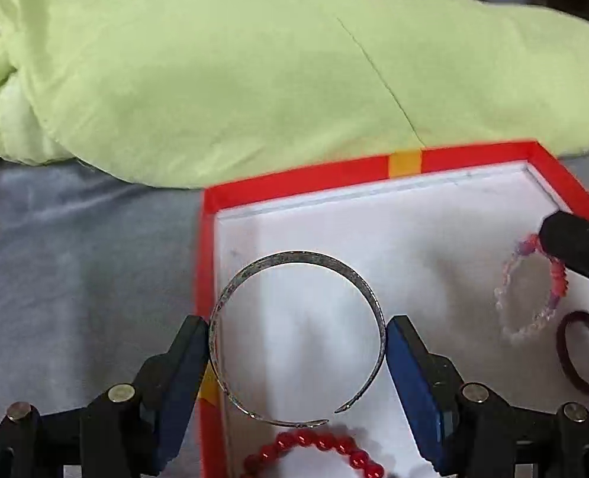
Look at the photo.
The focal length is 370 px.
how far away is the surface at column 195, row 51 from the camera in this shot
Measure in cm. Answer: 21.8 centimetres.
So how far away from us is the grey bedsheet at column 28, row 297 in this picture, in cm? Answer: 23.2 centimetres.
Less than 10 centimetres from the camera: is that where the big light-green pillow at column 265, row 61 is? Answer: No.
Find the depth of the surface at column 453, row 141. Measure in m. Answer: 0.270 metres.
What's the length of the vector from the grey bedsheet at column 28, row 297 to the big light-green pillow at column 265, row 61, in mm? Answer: 257 millimetres.
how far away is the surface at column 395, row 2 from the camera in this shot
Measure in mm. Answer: 236 millimetres.
